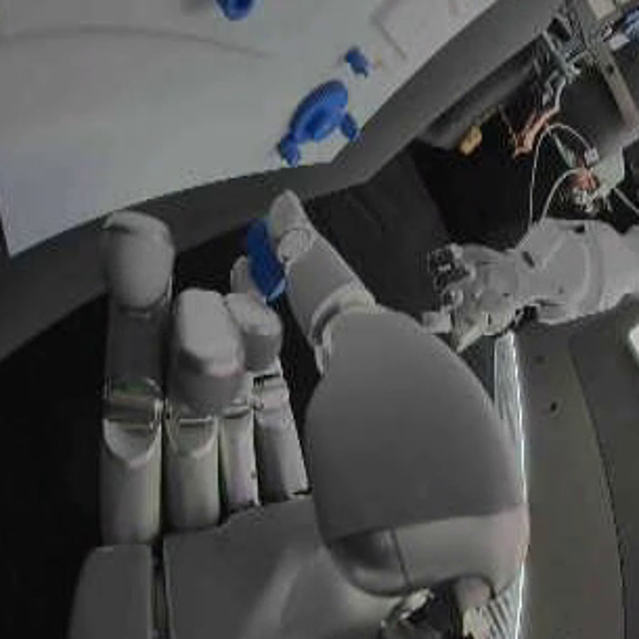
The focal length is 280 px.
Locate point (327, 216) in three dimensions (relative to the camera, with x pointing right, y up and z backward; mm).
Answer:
(36, 340, -1137)

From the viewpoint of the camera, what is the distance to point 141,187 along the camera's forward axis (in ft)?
0.515

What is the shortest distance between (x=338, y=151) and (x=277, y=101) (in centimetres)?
22.0

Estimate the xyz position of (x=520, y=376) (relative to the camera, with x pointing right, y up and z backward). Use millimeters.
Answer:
(1736, -369, -2062)

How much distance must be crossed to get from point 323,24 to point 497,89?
1.551 metres

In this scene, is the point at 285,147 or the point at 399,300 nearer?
the point at 285,147

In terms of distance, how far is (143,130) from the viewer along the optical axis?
0.120 m

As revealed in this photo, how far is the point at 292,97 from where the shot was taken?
0.194 m

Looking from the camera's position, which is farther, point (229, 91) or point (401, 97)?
point (401, 97)

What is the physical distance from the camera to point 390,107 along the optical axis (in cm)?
37.6

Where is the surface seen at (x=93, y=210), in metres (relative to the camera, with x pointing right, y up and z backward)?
(-0.137, 0.055, -0.134)

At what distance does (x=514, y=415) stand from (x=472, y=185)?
1.728m

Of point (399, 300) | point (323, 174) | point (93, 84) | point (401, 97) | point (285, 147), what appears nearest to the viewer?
point (93, 84)

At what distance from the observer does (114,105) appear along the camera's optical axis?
9.3 cm

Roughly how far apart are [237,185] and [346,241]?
0.929 m

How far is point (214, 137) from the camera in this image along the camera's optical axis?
0.566ft

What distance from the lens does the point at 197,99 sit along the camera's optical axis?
131 mm

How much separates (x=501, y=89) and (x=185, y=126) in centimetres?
163.2

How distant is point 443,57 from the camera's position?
30.4 centimetres

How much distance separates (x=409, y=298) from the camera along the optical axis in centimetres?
144.6

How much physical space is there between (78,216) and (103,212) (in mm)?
17

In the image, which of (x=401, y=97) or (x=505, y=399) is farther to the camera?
(x=505, y=399)

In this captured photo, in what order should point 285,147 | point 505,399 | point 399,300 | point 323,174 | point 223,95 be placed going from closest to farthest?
point 223,95
point 285,147
point 323,174
point 399,300
point 505,399
